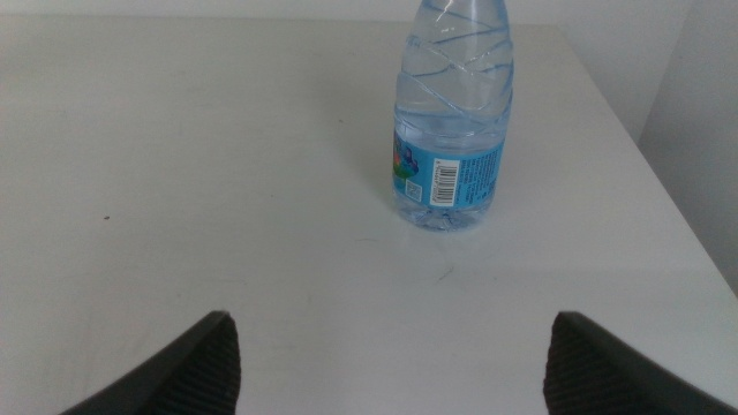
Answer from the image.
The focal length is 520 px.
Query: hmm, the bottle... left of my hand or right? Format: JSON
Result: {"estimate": "right"}
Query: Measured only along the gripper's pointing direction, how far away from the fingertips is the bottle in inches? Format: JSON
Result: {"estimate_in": 6.2}
